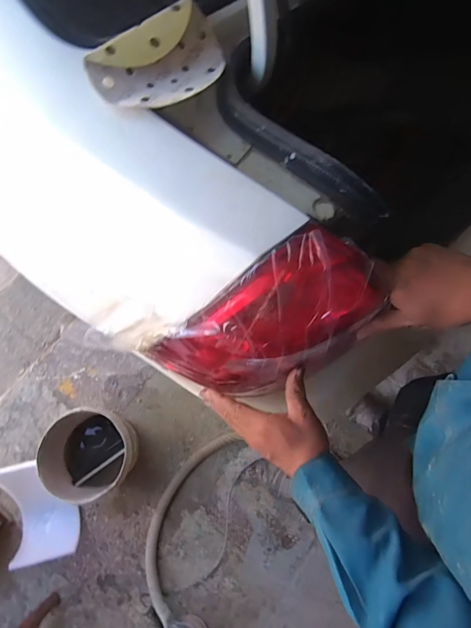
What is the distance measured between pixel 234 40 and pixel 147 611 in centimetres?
141.6

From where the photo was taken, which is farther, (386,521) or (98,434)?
(98,434)

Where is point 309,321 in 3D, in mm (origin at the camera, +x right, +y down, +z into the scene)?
(75, 8, 368)

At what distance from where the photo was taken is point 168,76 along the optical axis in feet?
1.260

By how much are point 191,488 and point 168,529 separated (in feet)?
0.484

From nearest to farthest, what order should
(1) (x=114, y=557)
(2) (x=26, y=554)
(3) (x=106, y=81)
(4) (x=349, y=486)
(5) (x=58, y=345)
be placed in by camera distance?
(3) (x=106, y=81) < (4) (x=349, y=486) < (2) (x=26, y=554) < (1) (x=114, y=557) < (5) (x=58, y=345)

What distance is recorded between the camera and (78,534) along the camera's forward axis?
1155 mm

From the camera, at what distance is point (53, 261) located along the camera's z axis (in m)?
0.771

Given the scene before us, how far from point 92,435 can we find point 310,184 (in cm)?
112.7

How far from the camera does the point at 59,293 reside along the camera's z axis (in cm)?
78.5

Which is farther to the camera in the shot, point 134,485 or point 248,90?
point 134,485

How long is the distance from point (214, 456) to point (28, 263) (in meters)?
0.883

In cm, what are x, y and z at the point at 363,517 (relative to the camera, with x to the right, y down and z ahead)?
(14.0, 22.3, 39.8)

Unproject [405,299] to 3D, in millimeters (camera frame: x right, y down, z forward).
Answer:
(185, -16, 396)

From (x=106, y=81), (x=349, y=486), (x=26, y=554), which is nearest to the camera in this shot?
(x=106, y=81)

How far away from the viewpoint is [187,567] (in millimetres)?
1202

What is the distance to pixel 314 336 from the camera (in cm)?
39.3

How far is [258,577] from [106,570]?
1.645 ft

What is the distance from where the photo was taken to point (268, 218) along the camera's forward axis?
0.340 m

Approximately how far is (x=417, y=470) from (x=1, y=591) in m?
1.433

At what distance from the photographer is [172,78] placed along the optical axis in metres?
0.382

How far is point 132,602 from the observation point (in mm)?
1171

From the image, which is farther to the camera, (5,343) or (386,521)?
(5,343)
